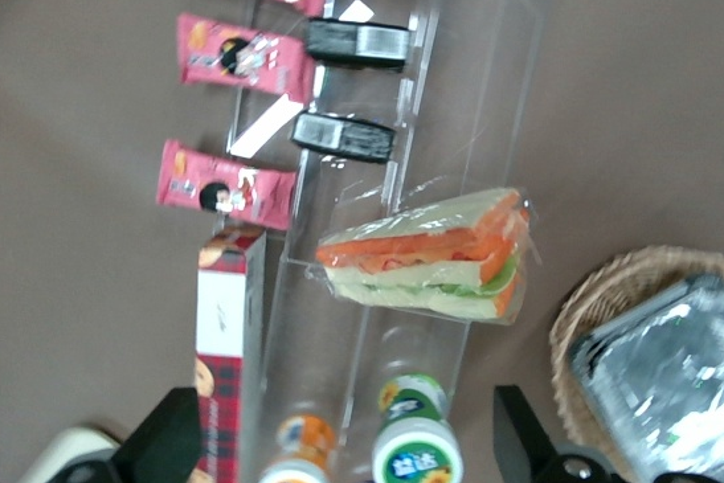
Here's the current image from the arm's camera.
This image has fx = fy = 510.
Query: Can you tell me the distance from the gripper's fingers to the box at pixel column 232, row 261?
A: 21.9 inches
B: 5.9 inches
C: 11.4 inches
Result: C
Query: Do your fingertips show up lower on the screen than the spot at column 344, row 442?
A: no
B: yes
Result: A
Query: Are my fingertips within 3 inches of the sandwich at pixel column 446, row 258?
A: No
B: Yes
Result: A
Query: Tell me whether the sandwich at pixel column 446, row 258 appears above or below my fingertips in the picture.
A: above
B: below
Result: A
